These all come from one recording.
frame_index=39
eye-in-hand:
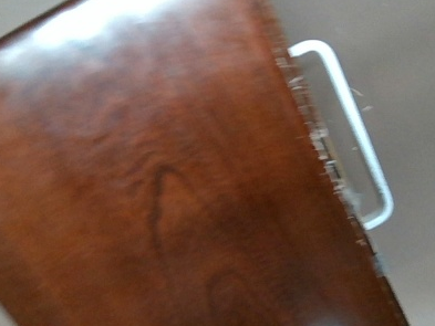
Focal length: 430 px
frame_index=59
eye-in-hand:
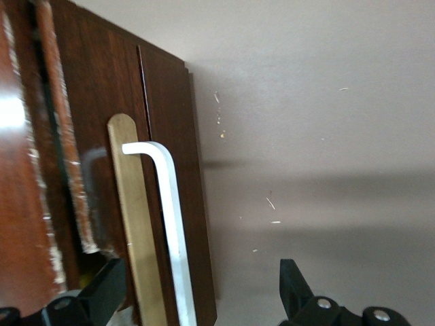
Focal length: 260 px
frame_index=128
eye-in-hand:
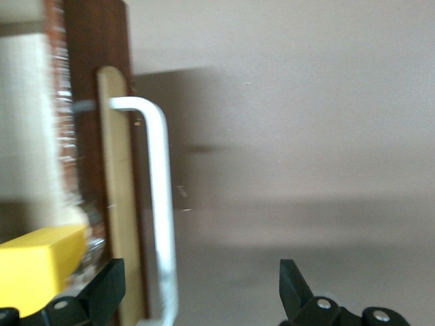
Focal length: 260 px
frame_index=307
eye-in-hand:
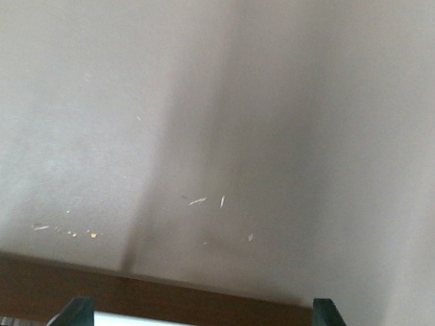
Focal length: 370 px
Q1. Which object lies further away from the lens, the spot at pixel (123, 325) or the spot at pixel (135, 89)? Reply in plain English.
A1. The spot at pixel (135, 89) sits farther back.

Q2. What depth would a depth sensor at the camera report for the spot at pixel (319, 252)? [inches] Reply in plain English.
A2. Somewhere near 15.2 inches.

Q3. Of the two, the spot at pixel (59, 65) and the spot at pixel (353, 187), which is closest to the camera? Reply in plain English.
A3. The spot at pixel (59, 65), I think.

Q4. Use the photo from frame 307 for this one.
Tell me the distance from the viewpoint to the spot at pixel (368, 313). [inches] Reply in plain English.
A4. The camera is 15.9 inches from the spot at pixel (368, 313).

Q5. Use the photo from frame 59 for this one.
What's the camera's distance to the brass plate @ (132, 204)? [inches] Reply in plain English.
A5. It's about 7.2 inches away.

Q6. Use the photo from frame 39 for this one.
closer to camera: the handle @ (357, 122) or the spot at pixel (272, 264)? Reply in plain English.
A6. Closer: the spot at pixel (272, 264)

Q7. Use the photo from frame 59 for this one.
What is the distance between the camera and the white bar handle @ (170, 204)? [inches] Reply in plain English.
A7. Approximately 6.9 inches.

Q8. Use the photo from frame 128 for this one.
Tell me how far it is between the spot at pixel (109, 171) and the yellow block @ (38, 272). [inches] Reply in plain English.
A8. It's about 2.8 inches.

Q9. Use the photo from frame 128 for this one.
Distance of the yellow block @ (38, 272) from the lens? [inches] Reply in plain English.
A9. It's roughly 6.1 inches from the lens.

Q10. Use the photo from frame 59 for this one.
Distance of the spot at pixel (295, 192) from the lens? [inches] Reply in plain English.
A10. Somewhere near 12.0 inches.

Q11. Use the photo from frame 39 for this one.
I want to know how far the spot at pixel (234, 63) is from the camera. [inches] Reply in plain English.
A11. Close to 10.6 inches.

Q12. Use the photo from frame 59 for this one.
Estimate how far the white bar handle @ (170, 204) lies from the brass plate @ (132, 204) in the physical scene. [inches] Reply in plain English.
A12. About 1.1 inches.

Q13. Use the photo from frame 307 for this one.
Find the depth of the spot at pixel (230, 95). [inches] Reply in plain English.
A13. Maybe 14.0 inches.

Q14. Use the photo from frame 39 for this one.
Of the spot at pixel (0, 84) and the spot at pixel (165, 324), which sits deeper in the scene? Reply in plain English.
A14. The spot at pixel (165, 324), it's more distant.

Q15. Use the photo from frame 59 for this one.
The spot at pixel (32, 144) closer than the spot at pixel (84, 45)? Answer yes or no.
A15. Yes

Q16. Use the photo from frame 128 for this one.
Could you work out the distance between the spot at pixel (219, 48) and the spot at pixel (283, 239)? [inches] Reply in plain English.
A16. About 9.1 inches.

